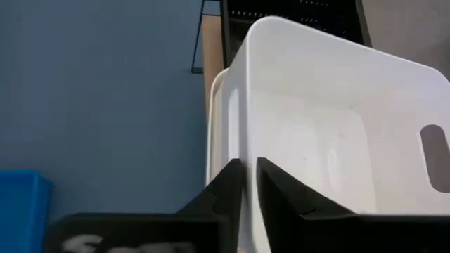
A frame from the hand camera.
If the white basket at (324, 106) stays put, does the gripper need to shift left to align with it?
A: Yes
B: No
B
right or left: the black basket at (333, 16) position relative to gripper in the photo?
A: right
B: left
A
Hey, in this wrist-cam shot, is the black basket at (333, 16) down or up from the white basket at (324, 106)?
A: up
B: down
A
